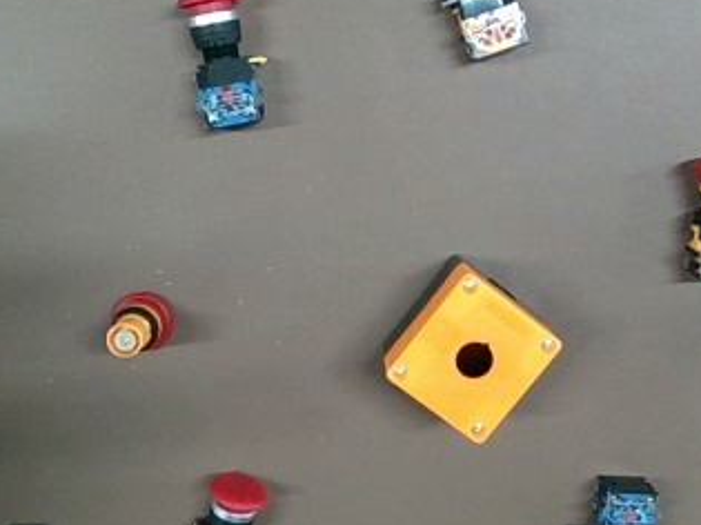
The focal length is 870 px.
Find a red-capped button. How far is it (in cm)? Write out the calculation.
Pixel: (237, 494)
Edges: (212, 493), (268, 493)
Size in pixels = 268 − 212 = 56 px
Real size ≈ 3.6 cm
Depth = focal length × real size ÷ size in pixels = 870 × 3.6 ÷ 56 = 55.9 cm
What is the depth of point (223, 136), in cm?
52.3
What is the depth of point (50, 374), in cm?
54.7
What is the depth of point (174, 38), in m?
0.511
